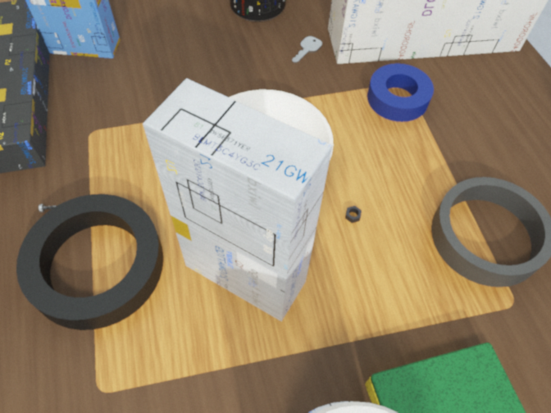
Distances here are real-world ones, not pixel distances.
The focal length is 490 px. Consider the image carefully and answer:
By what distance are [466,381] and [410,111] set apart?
25.7 centimetres

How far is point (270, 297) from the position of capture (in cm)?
35.8

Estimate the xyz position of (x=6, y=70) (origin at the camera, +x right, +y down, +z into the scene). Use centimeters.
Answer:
(-26.1, -13.2, 47.1)

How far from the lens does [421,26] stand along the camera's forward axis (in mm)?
511

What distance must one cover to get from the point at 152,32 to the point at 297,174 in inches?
15.69

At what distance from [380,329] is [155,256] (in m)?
0.185

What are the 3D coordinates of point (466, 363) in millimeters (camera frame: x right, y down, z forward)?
(133, 109, 348)

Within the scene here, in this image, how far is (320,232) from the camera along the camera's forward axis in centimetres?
43.0

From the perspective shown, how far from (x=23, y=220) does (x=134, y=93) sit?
0.562 feet

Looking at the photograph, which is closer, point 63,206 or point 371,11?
point 63,206

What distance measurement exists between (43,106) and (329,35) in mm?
317

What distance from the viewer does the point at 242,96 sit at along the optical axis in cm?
47.8

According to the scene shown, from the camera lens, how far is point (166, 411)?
0.350 meters

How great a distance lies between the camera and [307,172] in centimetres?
24.3

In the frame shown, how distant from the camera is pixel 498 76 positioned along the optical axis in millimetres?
535

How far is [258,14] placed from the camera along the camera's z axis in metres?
0.560

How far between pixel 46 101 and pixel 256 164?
34.7 cm

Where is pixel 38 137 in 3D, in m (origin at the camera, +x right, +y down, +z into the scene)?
(-0.220, -0.064, 0.451)

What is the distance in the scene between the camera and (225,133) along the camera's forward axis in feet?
0.836
